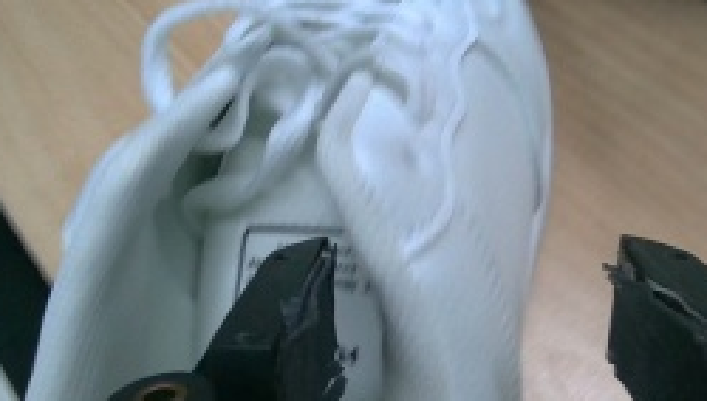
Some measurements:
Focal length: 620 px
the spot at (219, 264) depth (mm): 138
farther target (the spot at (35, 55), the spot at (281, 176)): spot at (35, 55)
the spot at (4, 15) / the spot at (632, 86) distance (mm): 277
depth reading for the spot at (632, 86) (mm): 226
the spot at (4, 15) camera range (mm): 304
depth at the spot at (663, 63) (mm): 229
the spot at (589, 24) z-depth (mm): 245
